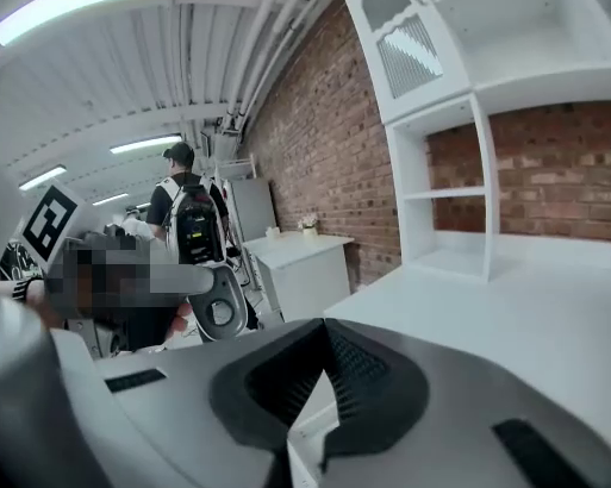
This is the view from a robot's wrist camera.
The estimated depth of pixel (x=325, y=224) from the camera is 152 centimetres.
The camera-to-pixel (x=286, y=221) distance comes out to 231 centimetres.
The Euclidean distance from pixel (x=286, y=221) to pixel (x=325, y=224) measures 91 centimetres.
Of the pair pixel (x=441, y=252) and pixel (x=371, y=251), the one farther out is pixel (x=371, y=251).
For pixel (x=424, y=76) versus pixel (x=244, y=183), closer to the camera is pixel (x=424, y=76).
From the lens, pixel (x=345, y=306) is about 45 centimetres away.
